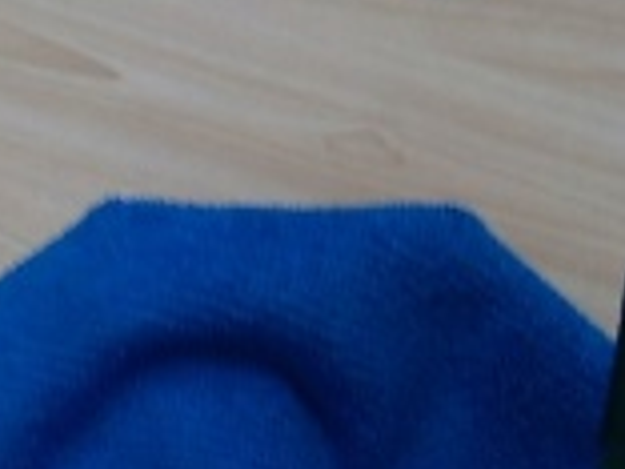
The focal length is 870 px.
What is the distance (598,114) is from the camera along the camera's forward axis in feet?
0.827

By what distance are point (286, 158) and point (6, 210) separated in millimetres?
74

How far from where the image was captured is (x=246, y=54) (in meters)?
0.258

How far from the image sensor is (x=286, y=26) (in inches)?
10.55

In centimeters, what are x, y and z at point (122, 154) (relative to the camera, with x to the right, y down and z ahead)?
(-5.1, -2.1, 22.8)

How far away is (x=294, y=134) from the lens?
238 mm

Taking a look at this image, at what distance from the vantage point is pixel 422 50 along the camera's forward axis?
265mm

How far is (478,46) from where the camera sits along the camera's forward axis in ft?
0.881

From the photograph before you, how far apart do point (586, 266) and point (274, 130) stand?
8.6 centimetres

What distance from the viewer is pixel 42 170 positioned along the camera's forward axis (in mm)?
223

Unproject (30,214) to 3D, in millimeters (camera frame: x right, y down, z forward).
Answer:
(-71, -5, 212)

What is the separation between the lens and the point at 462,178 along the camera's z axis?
0.762 feet

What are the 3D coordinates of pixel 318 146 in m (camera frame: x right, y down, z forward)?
(0.001, -0.023, 0.236)

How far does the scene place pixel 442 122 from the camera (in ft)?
0.804
